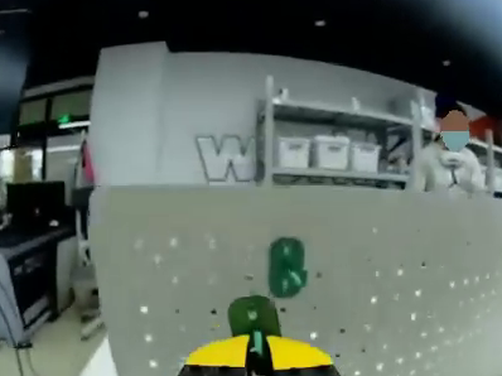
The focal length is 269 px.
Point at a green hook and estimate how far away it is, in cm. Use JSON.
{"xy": [255, 316], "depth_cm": 11.9}
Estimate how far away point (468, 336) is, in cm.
22.6
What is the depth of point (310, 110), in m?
2.183
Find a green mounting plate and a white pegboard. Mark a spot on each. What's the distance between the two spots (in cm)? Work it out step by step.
Green mounting plate: at (287, 266), depth ≈ 18.5 cm
White pegboard: at (377, 282), depth ≈ 19.6 cm
Difference across the image ≈ 8.0 cm
Depth difference = 19.6 − 18.5 = 1.1 cm
Total distance = √(difference across the image² + depth difference²) = √(8.0² + 1.1²) = 8.1 cm
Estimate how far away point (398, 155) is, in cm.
278.2
